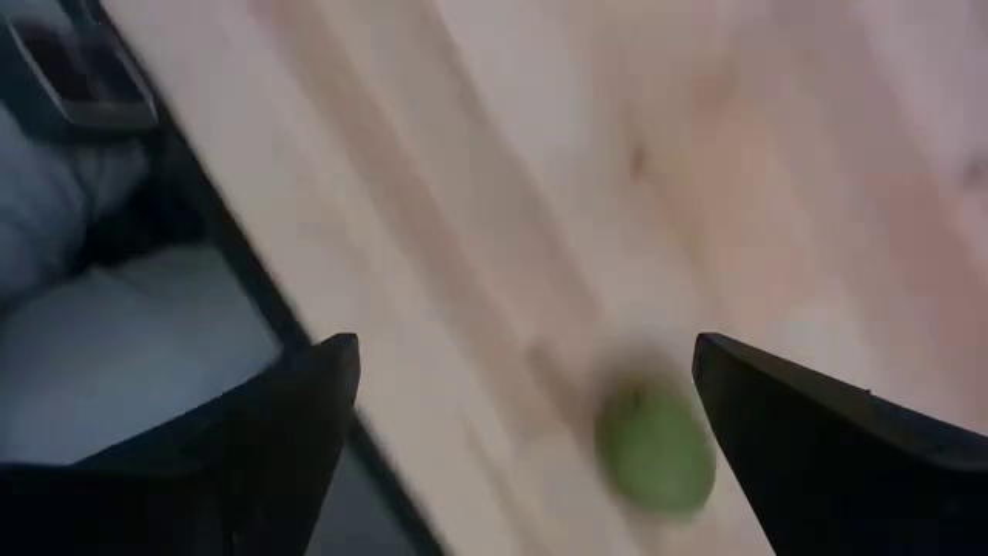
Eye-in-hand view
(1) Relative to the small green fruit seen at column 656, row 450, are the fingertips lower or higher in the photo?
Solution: higher
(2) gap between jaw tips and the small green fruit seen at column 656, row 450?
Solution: 11.5 cm
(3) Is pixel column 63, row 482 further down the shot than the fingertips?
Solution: yes
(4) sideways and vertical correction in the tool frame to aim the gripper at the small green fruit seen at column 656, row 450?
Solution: right by 5.4 cm, then down by 7.8 cm
